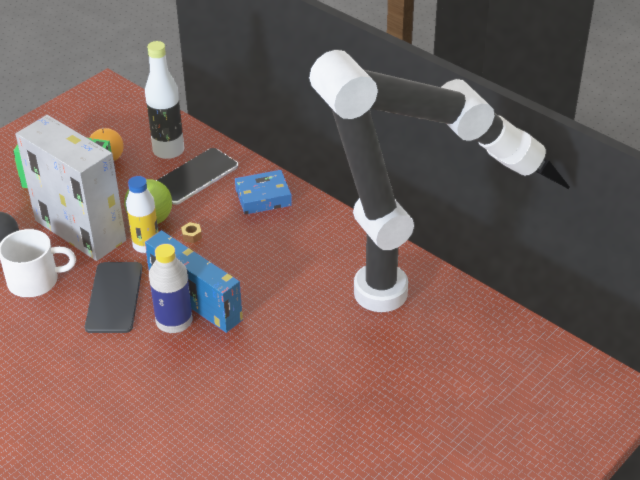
camera to the box at (204, 284) distance pls Around 1.88 m.
camera to the bottle at (170, 291) distance pls Around 1.85 m.
camera to the spot at pixel (399, 243) distance pls Around 1.86 m.
camera to the spot at pixel (417, 216) distance pls Around 2.36 m.
camera to the phone at (197, 174) distance pls Around 2.19 m.
